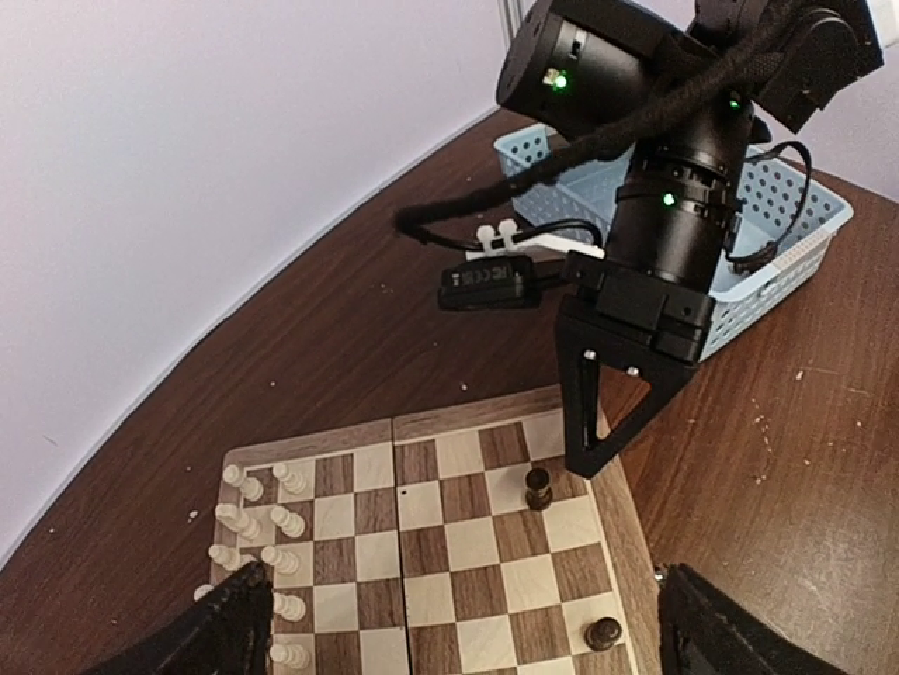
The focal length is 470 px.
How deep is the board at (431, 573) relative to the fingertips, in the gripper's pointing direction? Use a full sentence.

The fingertips would come level with the board at (431, 573) after a forward move of 117 millimetres.

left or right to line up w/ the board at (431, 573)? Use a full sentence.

To grasp the board at (431, 573), the jaws have to slide left.

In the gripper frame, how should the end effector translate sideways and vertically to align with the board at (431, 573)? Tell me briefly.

Go 20 millimetres to the left and 138 millimetres down.

